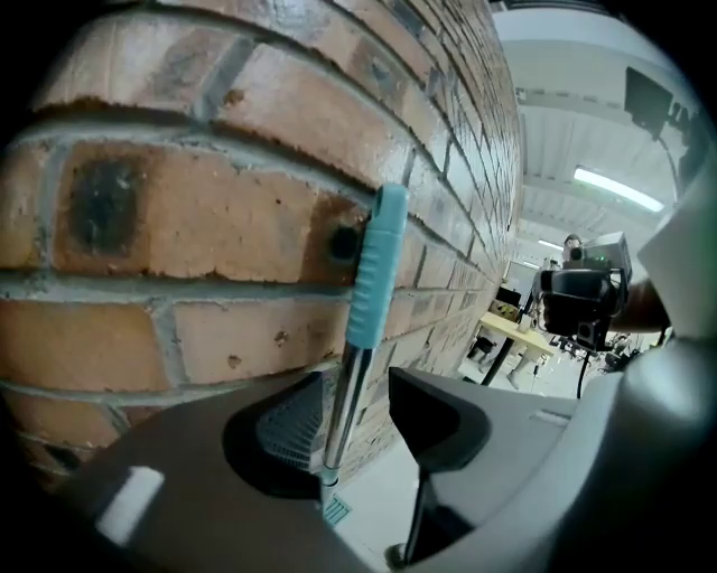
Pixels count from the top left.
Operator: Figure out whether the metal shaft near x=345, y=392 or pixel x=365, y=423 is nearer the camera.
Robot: metal shaft near x=345, y=392
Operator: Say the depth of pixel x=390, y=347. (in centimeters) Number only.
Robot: 18.4
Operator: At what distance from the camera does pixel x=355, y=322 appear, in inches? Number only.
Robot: 4.0
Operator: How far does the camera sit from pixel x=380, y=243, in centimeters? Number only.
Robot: 8.9
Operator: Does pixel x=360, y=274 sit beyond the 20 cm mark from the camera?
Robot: No
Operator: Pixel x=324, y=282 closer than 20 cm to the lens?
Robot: Yes
